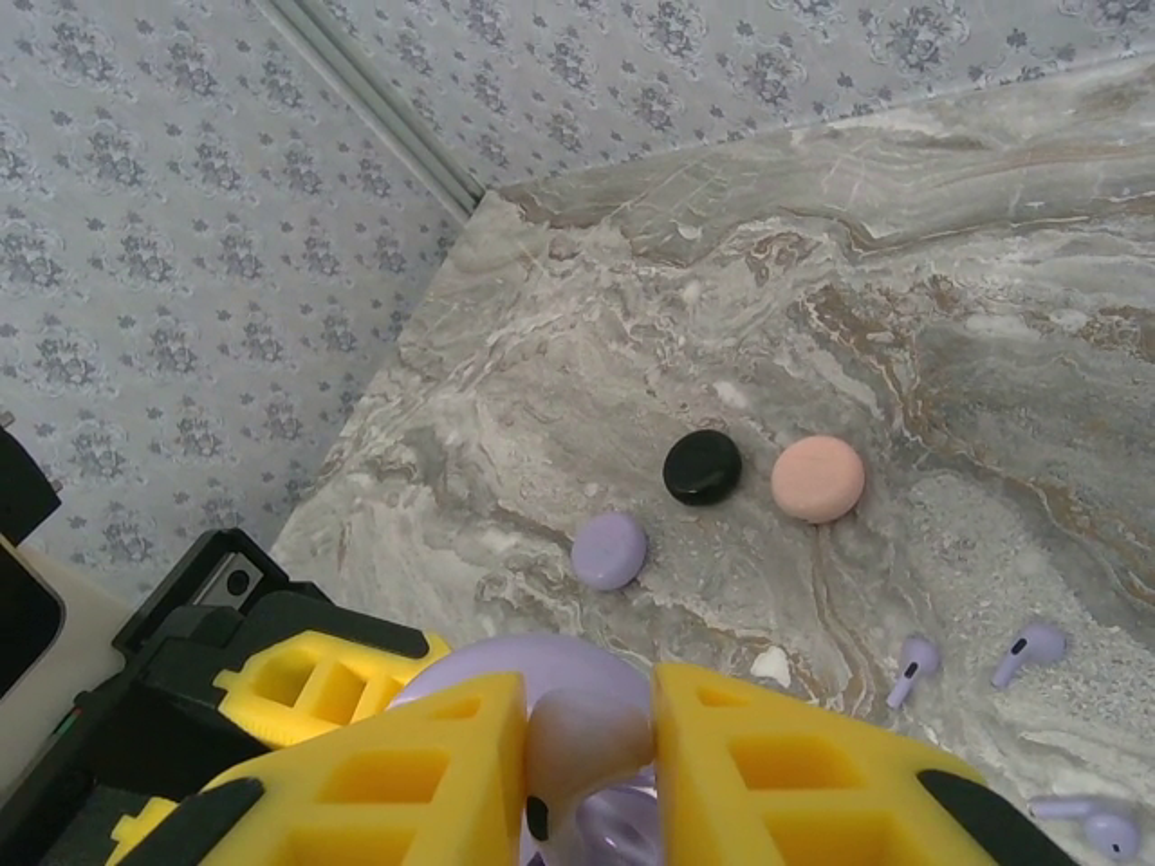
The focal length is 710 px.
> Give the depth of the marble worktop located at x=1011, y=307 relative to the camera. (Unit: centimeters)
38.0
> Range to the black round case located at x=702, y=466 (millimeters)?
420
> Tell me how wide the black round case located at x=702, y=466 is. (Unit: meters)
0.048
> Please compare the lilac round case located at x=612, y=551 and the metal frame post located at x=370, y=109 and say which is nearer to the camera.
lilac round case
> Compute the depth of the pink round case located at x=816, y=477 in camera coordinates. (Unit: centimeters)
37.4
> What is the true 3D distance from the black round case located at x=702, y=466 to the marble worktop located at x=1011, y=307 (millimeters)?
188
